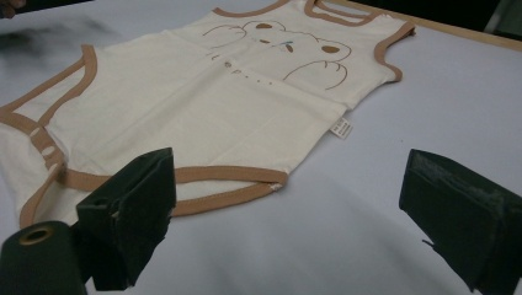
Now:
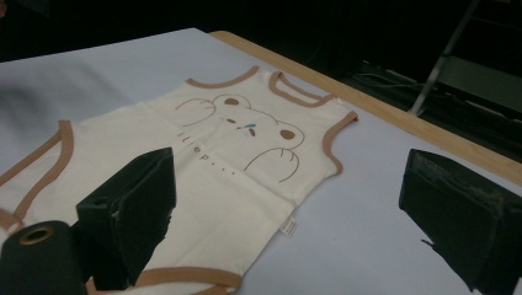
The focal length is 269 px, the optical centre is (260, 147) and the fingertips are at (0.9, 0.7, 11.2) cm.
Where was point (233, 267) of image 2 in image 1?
[276, 165]
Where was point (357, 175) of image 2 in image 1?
[421, 81]
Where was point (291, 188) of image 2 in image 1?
[340, 94]
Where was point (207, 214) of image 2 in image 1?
[242, 119]
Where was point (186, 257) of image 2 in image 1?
[220, 157]
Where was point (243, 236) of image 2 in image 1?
[286, 137]
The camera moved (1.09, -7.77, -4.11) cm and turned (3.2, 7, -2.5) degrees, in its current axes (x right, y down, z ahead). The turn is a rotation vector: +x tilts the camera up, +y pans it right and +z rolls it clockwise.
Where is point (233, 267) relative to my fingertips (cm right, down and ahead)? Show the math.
In image 1: (276, 165)
Lens distortion: small
Corrected for the turn = (276, 165) rotated by (-3.2, -7, 2.5) degrees = (242, 180)
Disparity in y = 180 - 267 = -87 px
Pixels from centre = 180 - 147 = 33 px
Depth = (focal length * move down - pixels from centre * move ahead) / disparity = (269 * (-7.77) - 33 * (-4.11)) / (-87) = (-2090.13 - (-135.63)) / (-87) = -1954.5 / (-87) = 22.5 cm
Right of the camera = (x - centre x) * depth / focal length = (233 - 260) * 22.5 / 269 = -2.3 cm
Down from the camera = (y - centre y) * depth / focal length = (267 - 147) * 22.5 / 269 = 10.0 cm
From the fingertips = (right, down, depth) - fingertips = (-2.3, 10.0, 22.5) - (0.9, 0.7, 11.2) = (-3.2, 9.3, 11.3) cm
Between the fingers? no
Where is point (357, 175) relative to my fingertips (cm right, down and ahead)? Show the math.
In image 1: (421, 81)
Lens distortion: small
Corrected for the turn = (421, 81) rotated by (-3.2, -7, 2.5) degrees = (380, 106)
Disparity in y = 106 - 175 = -69 px
Pixels from centre = 106 - 147 = -41 px
Depth = (focal length * move down - pixels from centre * move ahead) / disparity = (269 * (-7.77) - (-41) * (-4.11)) / (-69) = (-2090.13 - 168.51) / (-69) = -2258.64 / (-69) = 32.7 cm
Right of the camera = (x - centre x) * depth / focal length = (357 - 260) * 32.7 / 269 = 11.8 cm
Down from the camera = (y - centre y) * depth / focal length = (175 - 147) * 32.7 / 269 = 3.4 cm
From the fingertips = (right, down, depth) - fingertips = (11.8, 3.4, 32.7) - (0.9, 0.7, 11.2) = (10.9, 2.7, 21.5) cm
Between the fingers? no
